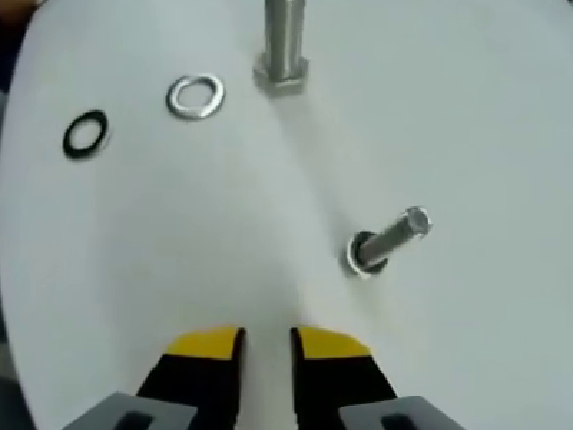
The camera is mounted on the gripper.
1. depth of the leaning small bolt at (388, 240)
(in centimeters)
9.9 cm
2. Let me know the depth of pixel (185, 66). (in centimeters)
17.3 cm
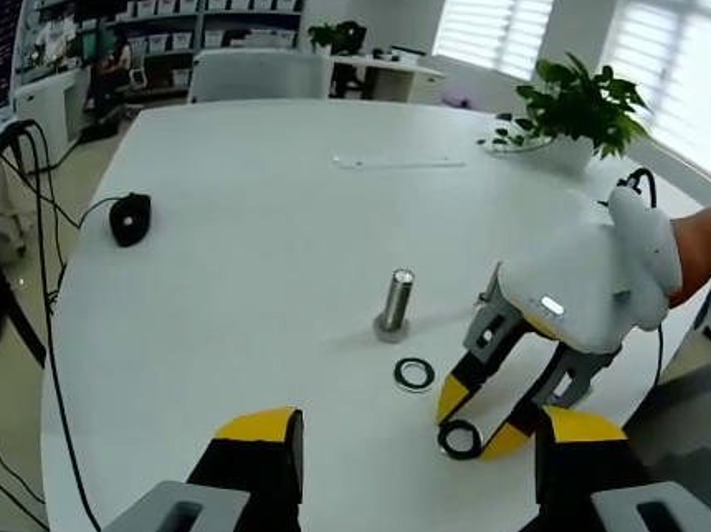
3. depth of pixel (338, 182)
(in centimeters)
57.0 cm
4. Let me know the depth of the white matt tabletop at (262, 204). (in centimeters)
48.4 cm
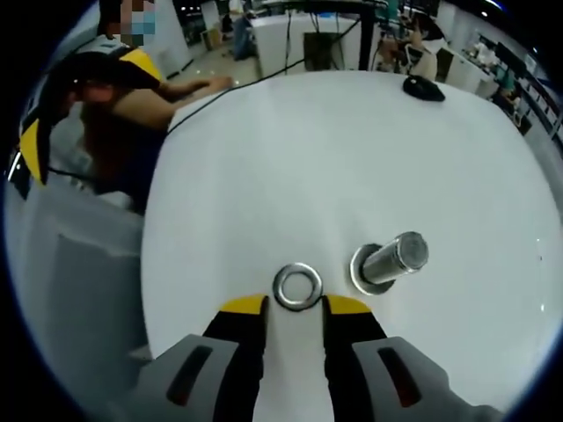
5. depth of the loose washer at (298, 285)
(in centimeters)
12.9 cm
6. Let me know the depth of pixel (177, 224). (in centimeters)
16.2 cm
